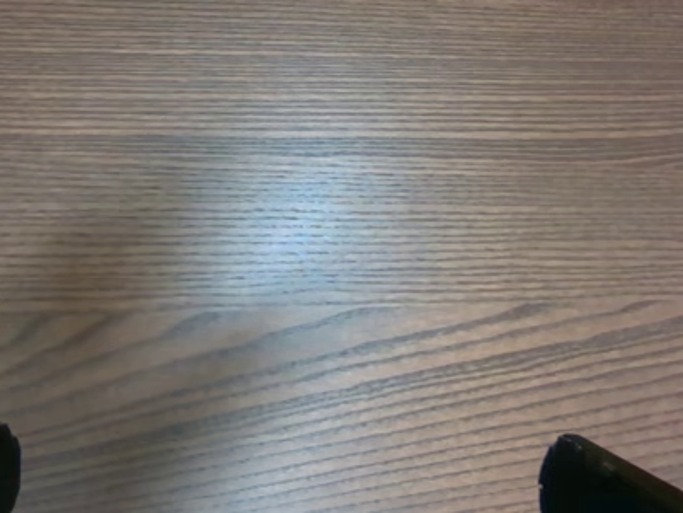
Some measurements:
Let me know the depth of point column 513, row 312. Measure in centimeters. Around 32.6 centimeters.
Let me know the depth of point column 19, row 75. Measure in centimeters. Around 26.0 centimeters.
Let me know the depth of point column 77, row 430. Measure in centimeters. Around 26.5 centimeters.
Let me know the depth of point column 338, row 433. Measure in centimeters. Around 29.9 centimeters.
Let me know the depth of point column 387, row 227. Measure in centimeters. Around 30.8 centimeters.
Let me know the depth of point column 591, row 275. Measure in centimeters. Around 33.9 centimeters.
